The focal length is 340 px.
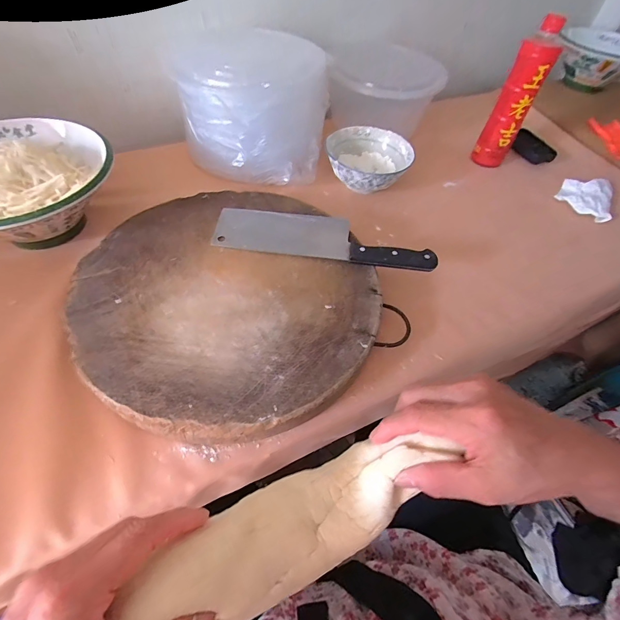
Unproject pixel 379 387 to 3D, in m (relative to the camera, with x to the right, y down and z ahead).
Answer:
(0.080, 0.090, 0.393)

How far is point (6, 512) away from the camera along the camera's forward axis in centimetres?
29.4

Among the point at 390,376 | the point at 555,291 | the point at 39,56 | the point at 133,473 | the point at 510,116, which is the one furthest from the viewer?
the point at 555,291

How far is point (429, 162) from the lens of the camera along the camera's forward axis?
67.9cm

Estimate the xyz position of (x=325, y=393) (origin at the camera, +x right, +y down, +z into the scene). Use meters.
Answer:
(0.016, 0.084, 0.342)

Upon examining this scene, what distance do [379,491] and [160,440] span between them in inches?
8.77

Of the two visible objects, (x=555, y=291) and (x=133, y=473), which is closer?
(x=133, y=473)

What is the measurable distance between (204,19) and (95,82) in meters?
0.216

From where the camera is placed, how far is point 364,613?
30.1cm

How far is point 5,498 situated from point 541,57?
0.869 metres

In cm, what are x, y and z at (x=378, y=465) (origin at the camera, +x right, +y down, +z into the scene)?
(4.6, 10.4, 22.9)

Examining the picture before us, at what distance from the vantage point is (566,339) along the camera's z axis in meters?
0.817

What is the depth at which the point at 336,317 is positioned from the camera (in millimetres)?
398

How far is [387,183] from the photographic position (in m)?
0.575

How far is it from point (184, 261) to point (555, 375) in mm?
1240

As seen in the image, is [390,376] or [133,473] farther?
[390,376]

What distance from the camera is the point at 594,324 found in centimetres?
75.6

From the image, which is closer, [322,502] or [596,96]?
[322,502]

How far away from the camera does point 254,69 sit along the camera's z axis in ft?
1.707

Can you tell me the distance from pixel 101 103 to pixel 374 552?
83.1 cm

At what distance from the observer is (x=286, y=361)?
14.12 inches

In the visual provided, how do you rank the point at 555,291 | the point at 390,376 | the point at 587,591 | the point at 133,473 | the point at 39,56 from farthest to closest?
the point at 555,291
the point at 39,56
the point at 390,376
the point at 133,473
the point at 587,591

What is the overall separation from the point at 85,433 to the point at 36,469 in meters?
0.046
